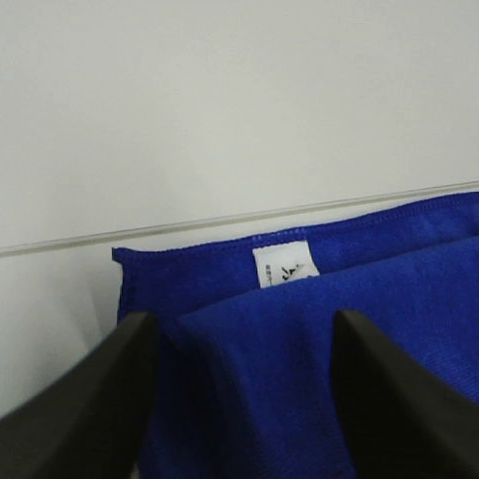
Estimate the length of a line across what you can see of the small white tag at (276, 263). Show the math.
Physical size ≈ 2.4 cm
Opposite edges: (257, 268), (311, 256)
Apparent size = √((311 − 257)² + (268 − 256)²) = 55 px
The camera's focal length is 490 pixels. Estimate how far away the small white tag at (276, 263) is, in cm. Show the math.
Distance from the camera = focal length × physical size ÷ apparent size = 490 × 2.4 ÷ 55 = 21.4 cm
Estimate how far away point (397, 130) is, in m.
0.263
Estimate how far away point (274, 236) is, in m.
0.210
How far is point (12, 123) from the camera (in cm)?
21.9
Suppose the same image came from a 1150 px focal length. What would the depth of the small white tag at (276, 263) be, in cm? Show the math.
Distance from the camera = focal length × physical size ÷ apparent size = 1150 × 2.4 ÷ 55 = 50.2 cm
